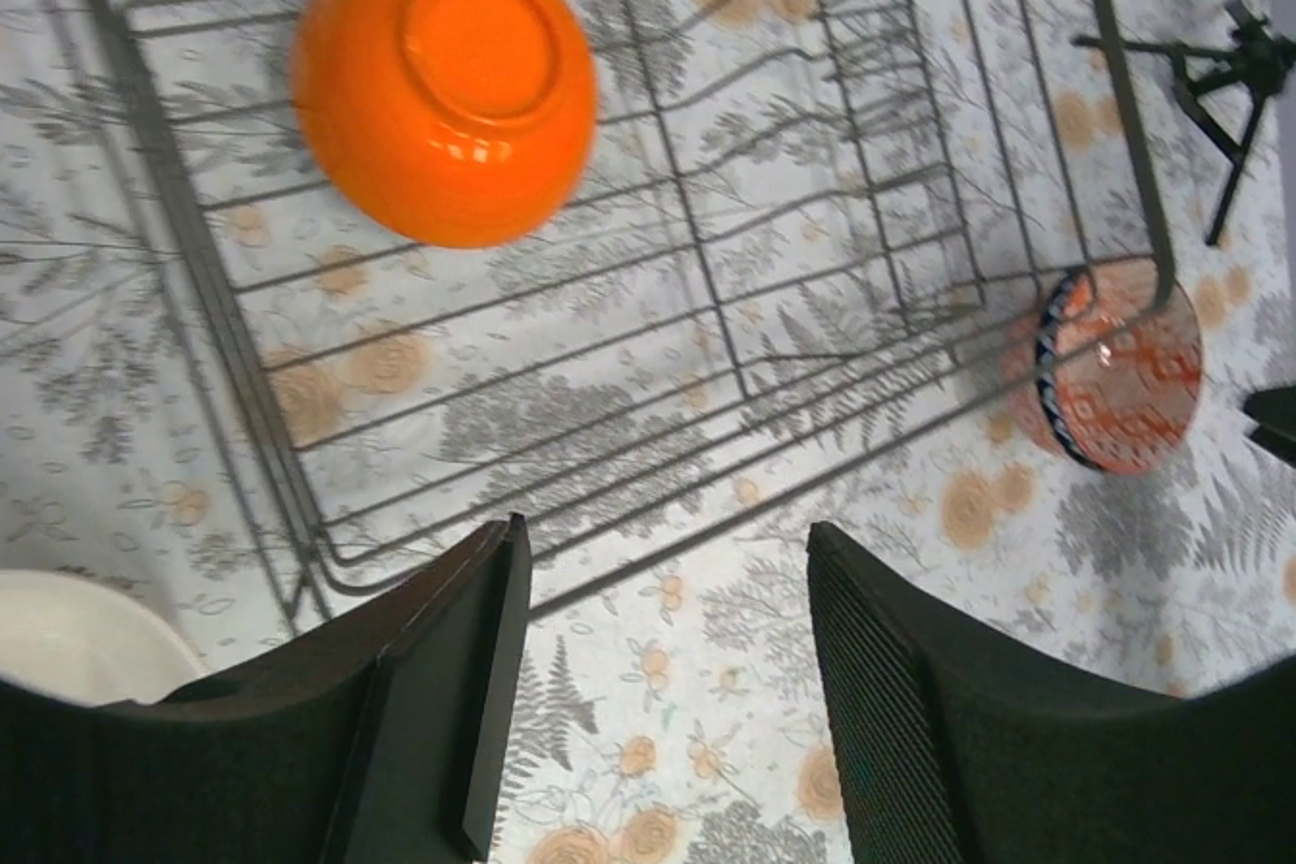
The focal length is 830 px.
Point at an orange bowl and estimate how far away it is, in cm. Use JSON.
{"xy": [440, 58], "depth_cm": 27.2}
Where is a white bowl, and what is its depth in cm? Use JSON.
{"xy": [54, 633], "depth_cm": 27.7}
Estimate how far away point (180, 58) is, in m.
0.305
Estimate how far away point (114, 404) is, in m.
0.294
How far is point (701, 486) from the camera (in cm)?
40.4
